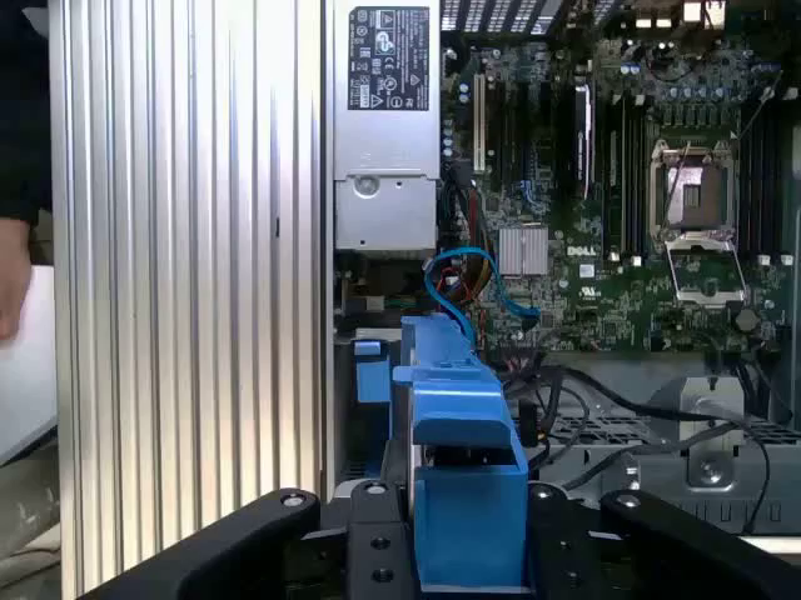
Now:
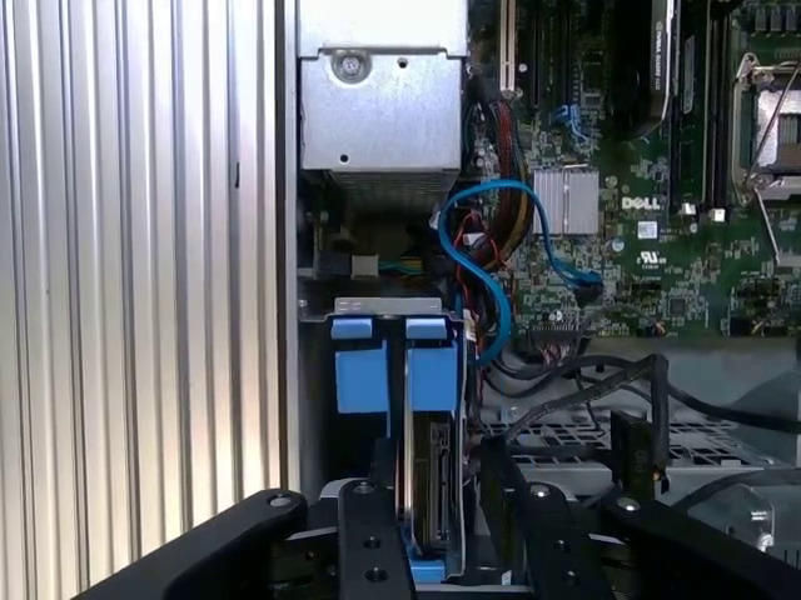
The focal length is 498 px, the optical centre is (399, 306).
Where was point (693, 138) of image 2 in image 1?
[618, 204]
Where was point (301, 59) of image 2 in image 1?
[335, 181]
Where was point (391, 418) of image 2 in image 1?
[391, 406]
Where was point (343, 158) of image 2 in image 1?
[362, 242]
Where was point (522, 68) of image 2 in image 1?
[490, 153]
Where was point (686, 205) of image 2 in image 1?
[612, 254]
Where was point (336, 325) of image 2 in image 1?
[356, 346]
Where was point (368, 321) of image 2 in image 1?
[377, 344]
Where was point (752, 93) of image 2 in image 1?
[664, 169]
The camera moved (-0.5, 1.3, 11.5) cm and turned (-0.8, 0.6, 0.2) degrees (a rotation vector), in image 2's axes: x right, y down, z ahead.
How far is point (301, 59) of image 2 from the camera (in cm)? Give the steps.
Match in image 1: (335, 181)
Lens distortion: small
With the camera's turn undone = (335, 181) rotated by (0.8, -0.6, -0.2) degrees = (329, 174)
Disparity in y = 174 - 59 = 115 px
Pixels from centre = 174 - 306 = -132 px
Depth = (focal length · move down - pixels from centre · move ahead) / disparity = (498 · 1.3 - (-132) · 11.5) / 115 = (647.4 - (-1518)) / 115 = 2165.4 / 115 = 18.8 cm
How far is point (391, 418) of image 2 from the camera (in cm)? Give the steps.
Match in image 1: (391, 406)
Lens distortion: small
With the camera's turn undone = (391, 406) rotated by (0.8, -0.6, -0.2) degrees = (386, 399)
Disparity in y = 399 - 418 = -19 px
Pixels from centre = 399 - 306 = 93 px
Depth = (focal length · move down - pixels from centre · move ahead) / disparity = (498 · 1.3 - 93 · 11.5) / (-19) = (647.4 - 1069.5) / (-19) = -422.1 / (-19) = 22.2 cm
